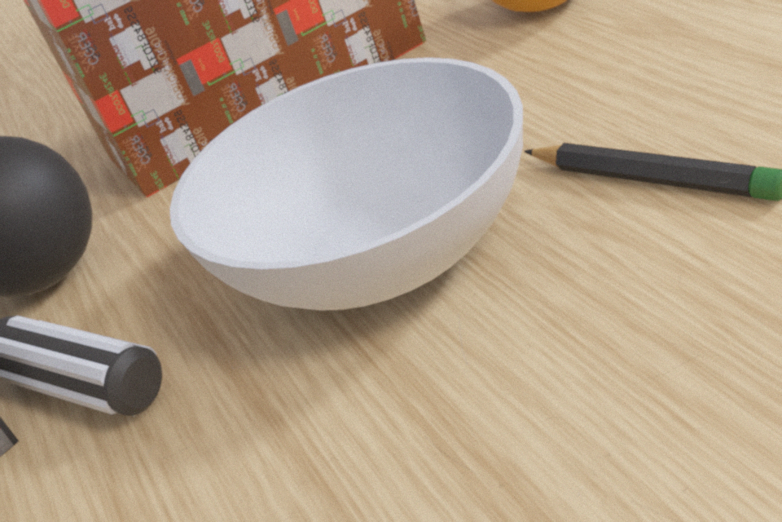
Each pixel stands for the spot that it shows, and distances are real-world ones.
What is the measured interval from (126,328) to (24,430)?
0.053 metres

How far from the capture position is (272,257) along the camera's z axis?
358 mm

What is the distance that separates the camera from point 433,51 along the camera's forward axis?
47.9cm

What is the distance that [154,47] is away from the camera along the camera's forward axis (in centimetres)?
41.8

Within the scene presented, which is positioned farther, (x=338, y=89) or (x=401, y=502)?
(x=338, y=89)

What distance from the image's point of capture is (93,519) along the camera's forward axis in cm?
28.9

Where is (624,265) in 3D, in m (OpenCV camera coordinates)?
(0.076, 0.001, 0.309)

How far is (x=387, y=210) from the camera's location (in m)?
0.369

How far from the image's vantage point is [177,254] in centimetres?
39.6

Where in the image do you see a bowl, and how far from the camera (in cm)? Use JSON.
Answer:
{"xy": [353, 183], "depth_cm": 38.4}

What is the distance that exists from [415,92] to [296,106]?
0.049m

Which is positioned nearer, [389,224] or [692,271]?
[692,271]

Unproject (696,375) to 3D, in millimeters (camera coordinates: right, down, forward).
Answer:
(85, 32, 264)

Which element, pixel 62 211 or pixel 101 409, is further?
pixel 62 211

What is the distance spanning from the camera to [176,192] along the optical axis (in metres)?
0.343

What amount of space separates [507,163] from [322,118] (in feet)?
0.368

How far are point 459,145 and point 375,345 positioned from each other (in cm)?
9.5

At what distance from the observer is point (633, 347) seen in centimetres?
28.0
